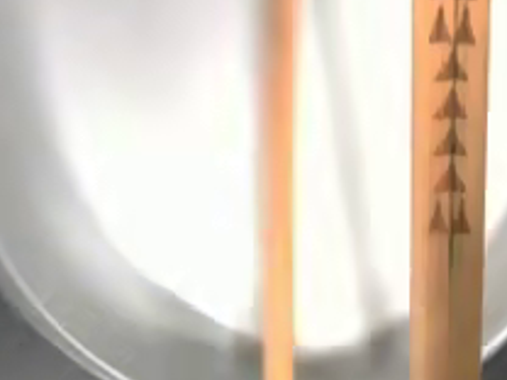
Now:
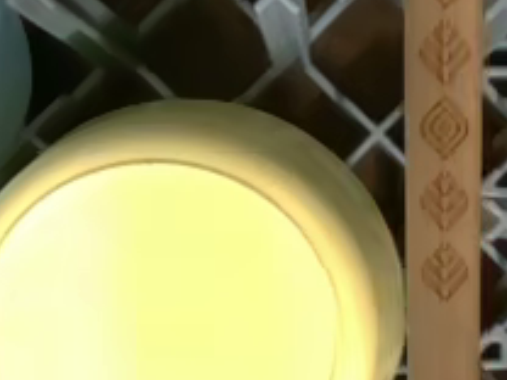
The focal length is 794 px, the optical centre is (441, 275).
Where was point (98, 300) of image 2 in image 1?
out of view
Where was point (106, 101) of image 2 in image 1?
out of view
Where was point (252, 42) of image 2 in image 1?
out of view
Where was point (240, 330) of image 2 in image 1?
out of view
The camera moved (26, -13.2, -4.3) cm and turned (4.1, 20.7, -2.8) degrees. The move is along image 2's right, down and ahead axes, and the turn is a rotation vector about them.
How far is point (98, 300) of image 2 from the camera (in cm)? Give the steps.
Same point in image 1: out of view, so can't triangulate
Depth ≈ 17.2 cm
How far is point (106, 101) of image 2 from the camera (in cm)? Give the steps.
Same point in image 1: out of view, so can't triangulate
Depth ≈ 25.4 cm
